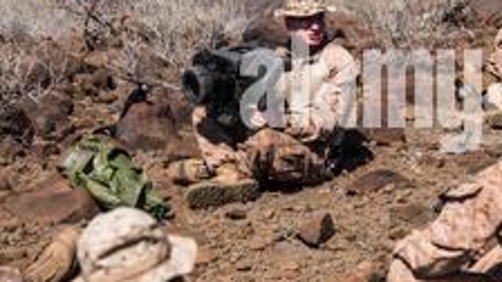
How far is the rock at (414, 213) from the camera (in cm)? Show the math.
Edge pixels: (389, 214), (434, 214)
True size ≈ 29.7 cm
Size in pixels = 434 - 389 = 45 px
Focal length ≈ 930 px
Distance from the camera = focal length · true size / size in pixels = 930 · 29.7 / 45 = 613.8 cm
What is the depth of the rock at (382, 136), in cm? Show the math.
Edge pixels: (365, 135), (406, 135)
True size ≈ 33.3 cm
Size in pixels = 406 - 365 = 41 px
Distance from the camera = focal length · true size / size in pixels = 930 · 33.3 / 41 = 755.3 cm
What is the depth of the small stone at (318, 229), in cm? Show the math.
Edge pixels: (295, 232), (335, 232)
True size ≈ 25.0 cm
Size in pixels = 335 - 295 = 40 px
Distance from the camera = focal length · true size / size in pixels = 930 · 25.0 / 40 = 581.2 cm
